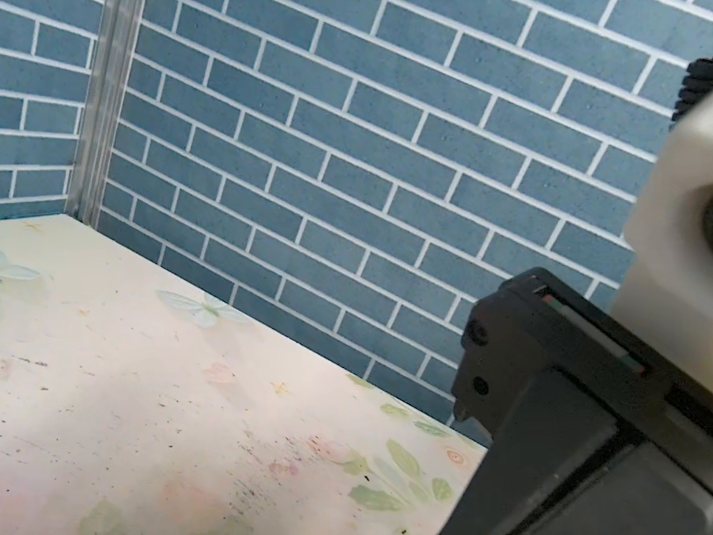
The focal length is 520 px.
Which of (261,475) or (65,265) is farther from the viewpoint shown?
(65,265)

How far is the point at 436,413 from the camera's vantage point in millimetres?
683

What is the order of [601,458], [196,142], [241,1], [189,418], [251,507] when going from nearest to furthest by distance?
[601,458], [251,507], [189,418], [241,1], [196,142]

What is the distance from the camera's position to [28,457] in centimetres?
30.9

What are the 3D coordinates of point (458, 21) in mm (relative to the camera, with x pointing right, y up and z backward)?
(106, 242, -603)

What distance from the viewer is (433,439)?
0.574 metres

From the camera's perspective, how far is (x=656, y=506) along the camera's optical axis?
9.4 centimetres

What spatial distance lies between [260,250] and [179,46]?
0.869 feet

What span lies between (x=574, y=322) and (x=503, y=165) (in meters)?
0.509

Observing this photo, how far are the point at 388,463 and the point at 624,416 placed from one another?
16.03 inches

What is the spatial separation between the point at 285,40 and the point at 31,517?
55.1cm

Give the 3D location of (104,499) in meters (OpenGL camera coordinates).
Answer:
(-0.164, -0.140, -0.308)

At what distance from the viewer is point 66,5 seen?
0.615 metres

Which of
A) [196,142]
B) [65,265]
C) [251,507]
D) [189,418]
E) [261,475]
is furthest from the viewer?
[196,142]

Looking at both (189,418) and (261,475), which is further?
(189,418)

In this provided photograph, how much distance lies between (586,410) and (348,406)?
0.460m

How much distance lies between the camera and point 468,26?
602 millimetres

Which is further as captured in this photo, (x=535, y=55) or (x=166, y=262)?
(x=166, y=262)

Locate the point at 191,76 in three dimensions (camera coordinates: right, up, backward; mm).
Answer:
(-220, 228, -689)

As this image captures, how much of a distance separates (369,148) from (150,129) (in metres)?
0.309

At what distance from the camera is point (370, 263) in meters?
0.671

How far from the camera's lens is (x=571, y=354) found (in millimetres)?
121

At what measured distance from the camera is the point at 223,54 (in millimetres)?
674
